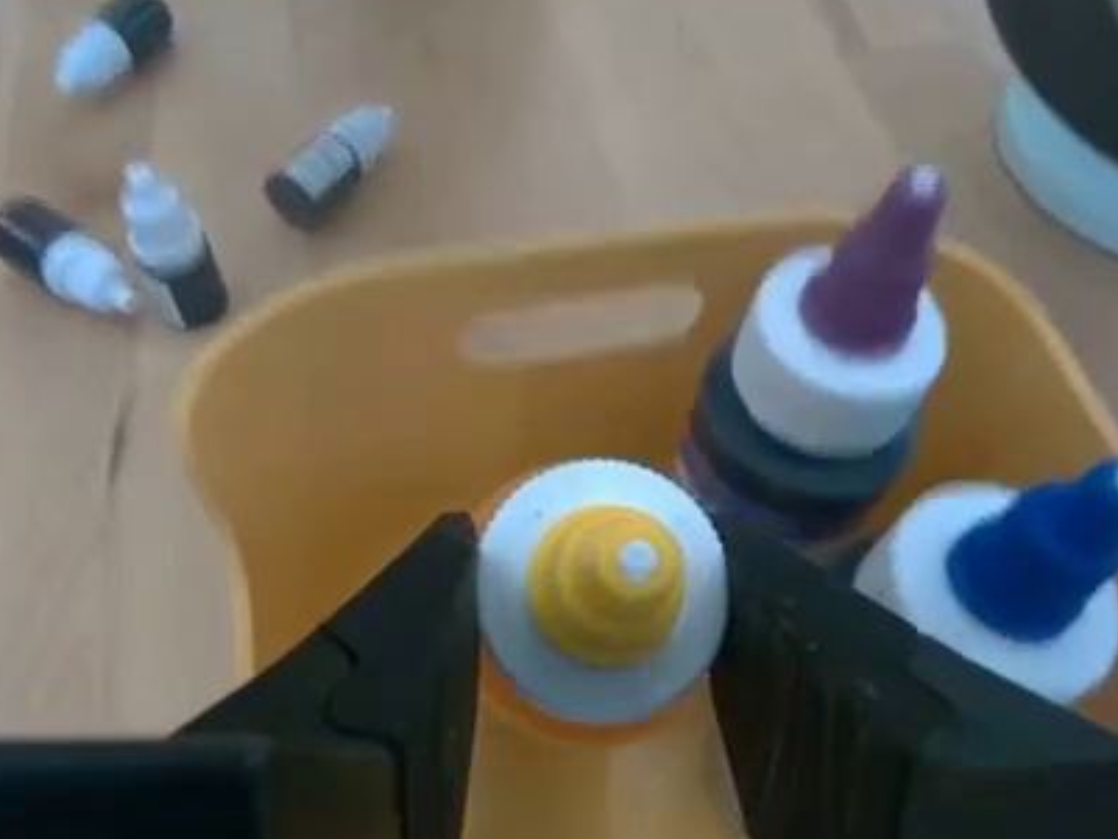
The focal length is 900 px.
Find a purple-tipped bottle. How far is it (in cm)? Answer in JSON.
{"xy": [848, 338], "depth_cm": 12.0}
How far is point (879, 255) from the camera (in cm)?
11.1
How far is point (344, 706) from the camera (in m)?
0.061
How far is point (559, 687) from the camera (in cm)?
9.5
